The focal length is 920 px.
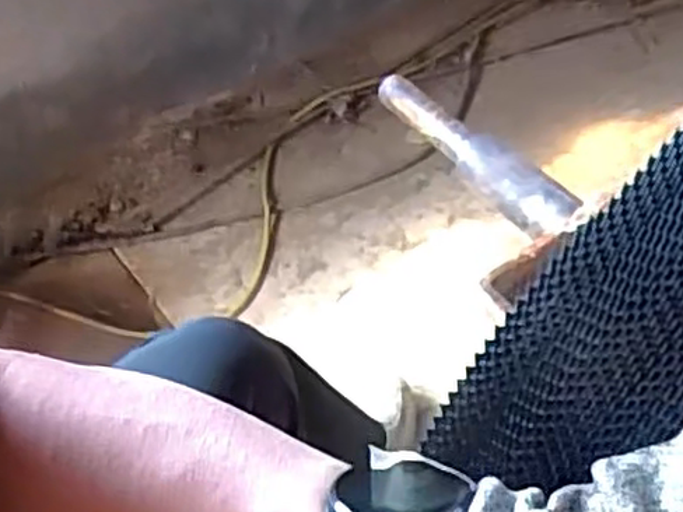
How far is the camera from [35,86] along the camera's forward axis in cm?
124.7

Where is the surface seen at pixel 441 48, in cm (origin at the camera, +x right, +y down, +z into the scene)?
(16.7, -34.7, 153.9)

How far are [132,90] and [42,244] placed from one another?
10.62 inches

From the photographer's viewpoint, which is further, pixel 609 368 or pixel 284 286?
pixel 284 286

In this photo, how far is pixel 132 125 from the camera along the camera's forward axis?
54.46 inches

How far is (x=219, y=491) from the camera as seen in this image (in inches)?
12.79

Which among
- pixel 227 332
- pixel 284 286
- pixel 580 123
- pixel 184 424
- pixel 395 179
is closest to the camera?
pixel 184 424

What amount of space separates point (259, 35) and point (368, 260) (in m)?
0.482

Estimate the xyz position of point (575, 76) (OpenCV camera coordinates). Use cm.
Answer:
(38.5, -29.6, 152.9)

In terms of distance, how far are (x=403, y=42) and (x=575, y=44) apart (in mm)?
284

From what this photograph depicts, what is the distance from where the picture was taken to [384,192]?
1.334 meters

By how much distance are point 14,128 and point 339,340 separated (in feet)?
1.770

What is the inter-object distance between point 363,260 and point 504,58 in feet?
1.651

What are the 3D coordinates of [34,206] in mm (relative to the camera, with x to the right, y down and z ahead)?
(-447, -72, 1315)

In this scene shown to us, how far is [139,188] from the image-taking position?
1.349 metres

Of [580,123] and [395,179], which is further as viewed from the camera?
[580,123]

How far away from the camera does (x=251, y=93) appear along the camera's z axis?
1.446 metres

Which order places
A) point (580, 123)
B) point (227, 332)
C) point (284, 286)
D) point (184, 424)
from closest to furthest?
point (184, 424)
point (227, 332)
point (284, 286)
point (580, 123)

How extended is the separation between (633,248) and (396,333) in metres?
0.805

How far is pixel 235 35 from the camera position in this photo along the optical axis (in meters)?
1.412

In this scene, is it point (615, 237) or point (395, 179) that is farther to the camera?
point (395, 179)

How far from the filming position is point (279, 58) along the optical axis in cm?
150.7

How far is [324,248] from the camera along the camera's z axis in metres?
1.259
